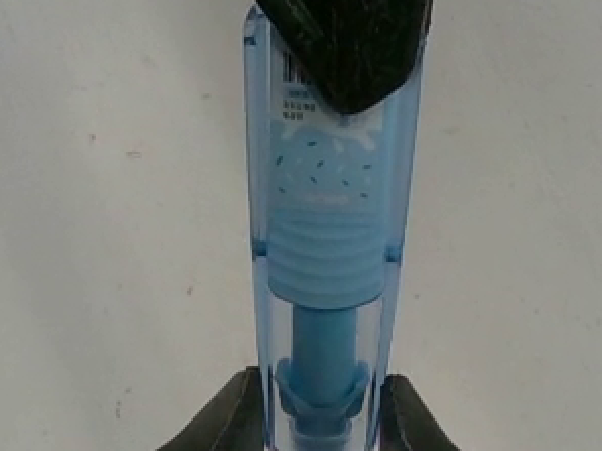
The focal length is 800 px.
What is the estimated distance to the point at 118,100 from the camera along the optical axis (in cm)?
36.8

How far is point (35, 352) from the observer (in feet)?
1.043

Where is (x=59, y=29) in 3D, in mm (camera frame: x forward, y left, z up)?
(378, 108, 88)

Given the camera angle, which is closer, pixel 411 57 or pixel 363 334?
pixel 411 57

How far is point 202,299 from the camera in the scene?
0.338 meters

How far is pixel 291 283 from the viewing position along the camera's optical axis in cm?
13.5

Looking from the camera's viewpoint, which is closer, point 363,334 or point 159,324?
point 363,334

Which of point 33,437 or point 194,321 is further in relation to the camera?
point 194,321

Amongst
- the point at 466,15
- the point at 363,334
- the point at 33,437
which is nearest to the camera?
the point at 363,334

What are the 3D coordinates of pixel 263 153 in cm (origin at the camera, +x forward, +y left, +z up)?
(13.4, 0.6, 1.2)

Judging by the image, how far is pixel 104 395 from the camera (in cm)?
31.6

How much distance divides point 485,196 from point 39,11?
22.3 cm

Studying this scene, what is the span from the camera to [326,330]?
0.135 meters

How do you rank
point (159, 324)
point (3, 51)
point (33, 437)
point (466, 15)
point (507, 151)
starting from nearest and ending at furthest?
1. point (33, 437)
2. point (159, 324)
3. point (3, 51)
4. point (507, 151)
5. point (466, 15)

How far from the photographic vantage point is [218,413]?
11.9 centimetres

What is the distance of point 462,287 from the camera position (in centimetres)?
36.1

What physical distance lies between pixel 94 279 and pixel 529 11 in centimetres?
26.8

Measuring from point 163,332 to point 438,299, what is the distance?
12.2 cm

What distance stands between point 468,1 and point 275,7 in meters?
0.344

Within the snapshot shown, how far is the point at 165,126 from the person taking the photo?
0.367 meters

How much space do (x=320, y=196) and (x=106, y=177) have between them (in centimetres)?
23.8

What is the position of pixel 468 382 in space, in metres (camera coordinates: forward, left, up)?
(0.343, -0.074, -0.070)

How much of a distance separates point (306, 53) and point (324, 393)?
5.9cm
